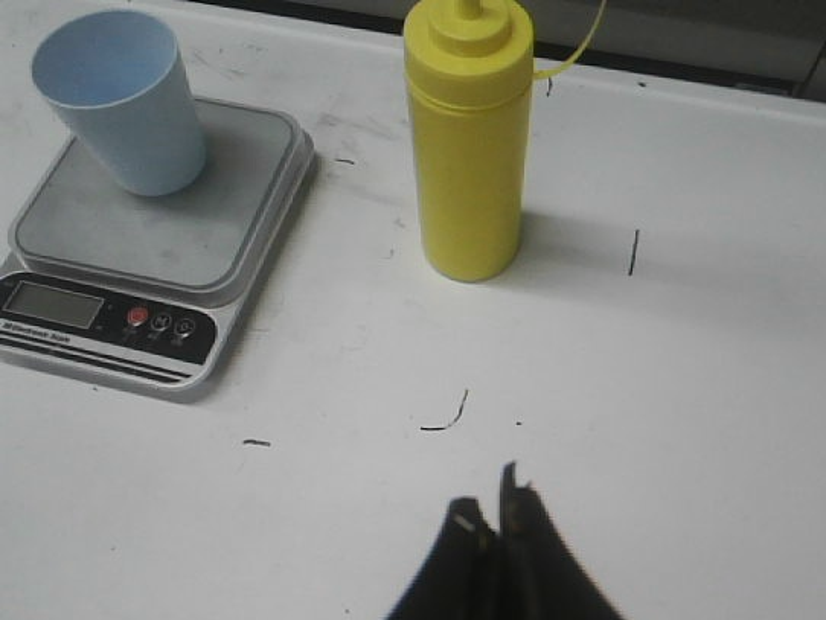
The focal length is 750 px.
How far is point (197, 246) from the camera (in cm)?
43.8
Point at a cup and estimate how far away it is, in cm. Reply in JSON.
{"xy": [110, 72], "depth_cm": 42.5}
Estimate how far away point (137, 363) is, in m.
0.421
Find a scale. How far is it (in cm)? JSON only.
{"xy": [127, 288], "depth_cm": 44.4}
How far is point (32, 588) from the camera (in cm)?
37.9
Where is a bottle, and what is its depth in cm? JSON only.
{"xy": [468, 46], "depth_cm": 33.1}
